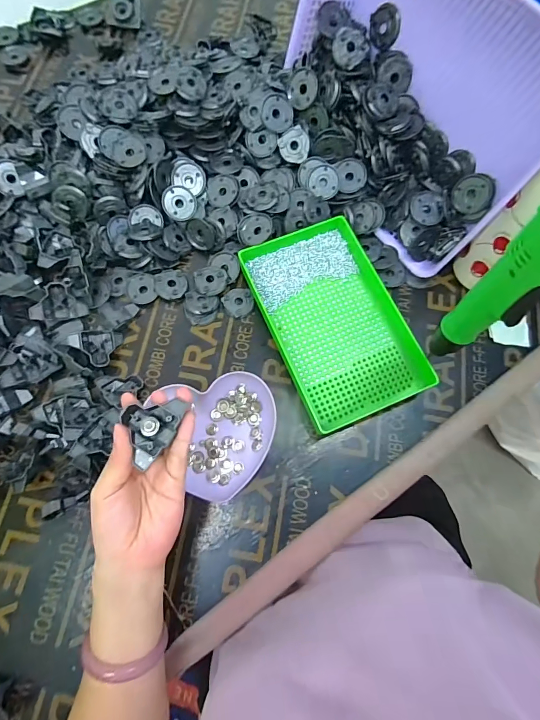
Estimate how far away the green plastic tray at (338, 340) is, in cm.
46.7
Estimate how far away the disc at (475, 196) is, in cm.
46.1
